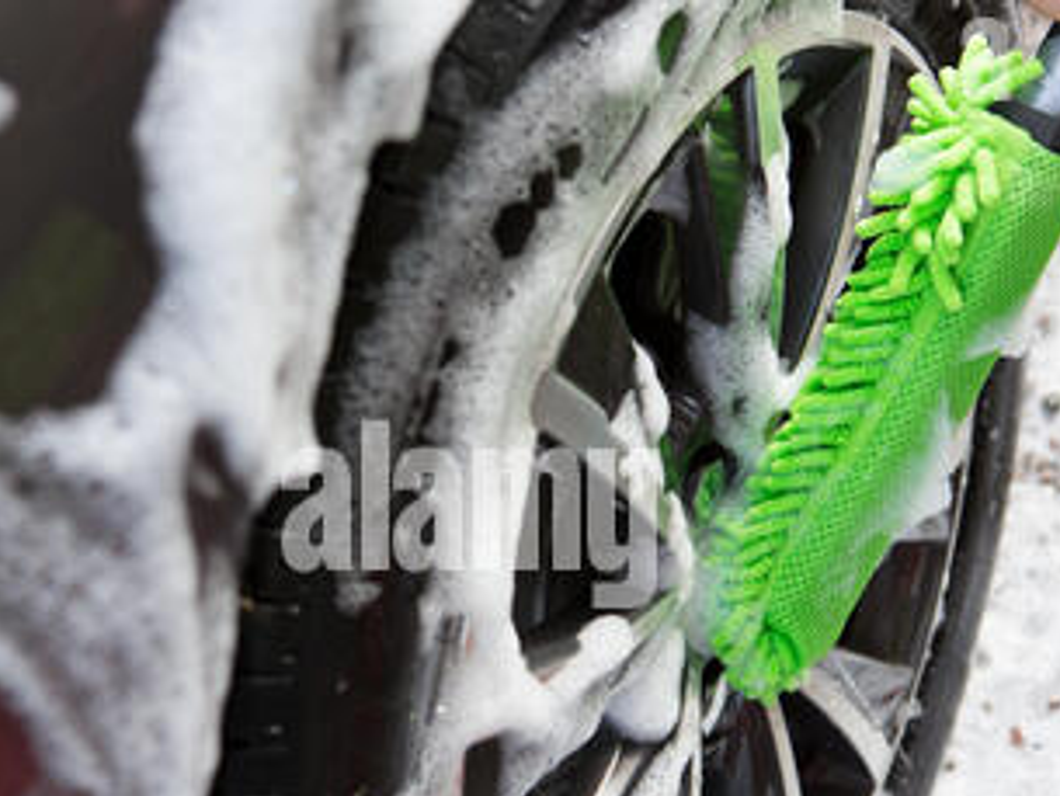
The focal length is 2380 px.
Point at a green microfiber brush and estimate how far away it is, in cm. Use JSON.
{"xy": [894, 366], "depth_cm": 90.7}
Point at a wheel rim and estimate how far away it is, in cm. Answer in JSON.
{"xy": [714, 738], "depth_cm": 100.2}
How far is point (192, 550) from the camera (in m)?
0.701
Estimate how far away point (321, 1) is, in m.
0.688
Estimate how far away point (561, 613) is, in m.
0.873
